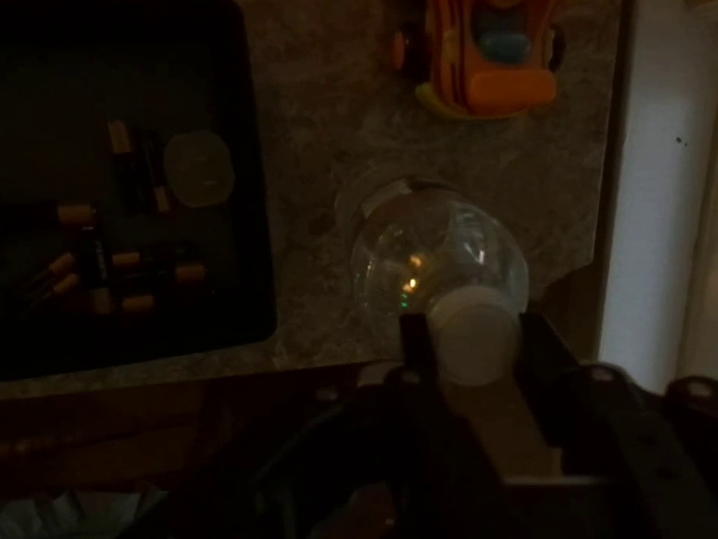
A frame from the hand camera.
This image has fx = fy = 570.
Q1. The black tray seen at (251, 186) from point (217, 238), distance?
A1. 0.047 m

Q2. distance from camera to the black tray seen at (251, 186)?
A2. 0.298 m

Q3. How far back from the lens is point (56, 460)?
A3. 0.675 m

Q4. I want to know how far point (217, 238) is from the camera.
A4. 0.329 m

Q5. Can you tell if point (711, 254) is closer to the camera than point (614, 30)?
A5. No

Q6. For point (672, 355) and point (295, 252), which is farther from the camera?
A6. Point (672, 355)

